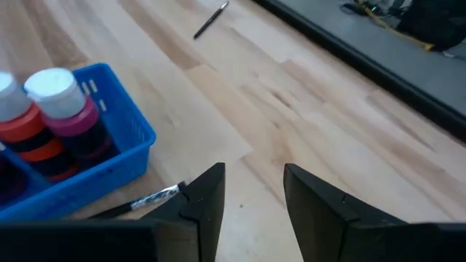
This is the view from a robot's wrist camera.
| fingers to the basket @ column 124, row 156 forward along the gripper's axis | 6 centimetres |
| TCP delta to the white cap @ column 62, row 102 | 12 centimetres left, then 2 centimetres up, then 5 centimetres forward |
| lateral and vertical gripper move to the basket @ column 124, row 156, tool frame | 9 centimetres left, then 2 centimetres down |
